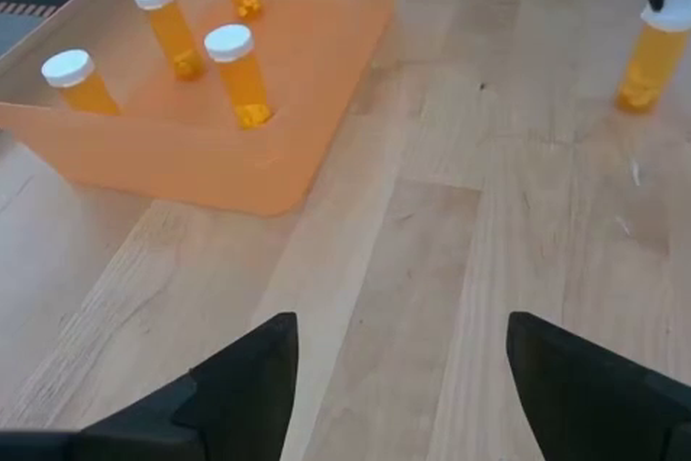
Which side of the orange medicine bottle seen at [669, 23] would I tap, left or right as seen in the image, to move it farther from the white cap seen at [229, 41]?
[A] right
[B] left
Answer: [B] left
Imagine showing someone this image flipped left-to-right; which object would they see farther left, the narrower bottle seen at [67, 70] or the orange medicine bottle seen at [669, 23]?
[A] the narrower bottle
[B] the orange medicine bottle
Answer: [B] the orange medicine bottle
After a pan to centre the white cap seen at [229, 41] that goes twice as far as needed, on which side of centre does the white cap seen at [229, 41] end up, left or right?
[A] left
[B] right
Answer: [B] right
